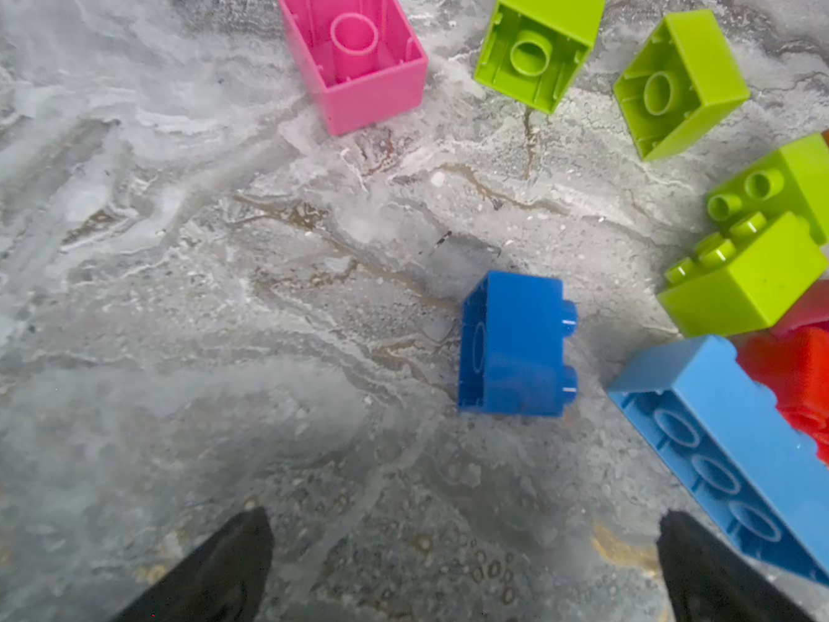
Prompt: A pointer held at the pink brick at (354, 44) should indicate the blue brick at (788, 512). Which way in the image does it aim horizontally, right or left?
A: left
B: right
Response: B: right

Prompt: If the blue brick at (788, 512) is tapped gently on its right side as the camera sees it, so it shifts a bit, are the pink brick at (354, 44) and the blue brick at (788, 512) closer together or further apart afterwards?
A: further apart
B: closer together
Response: B: closer together

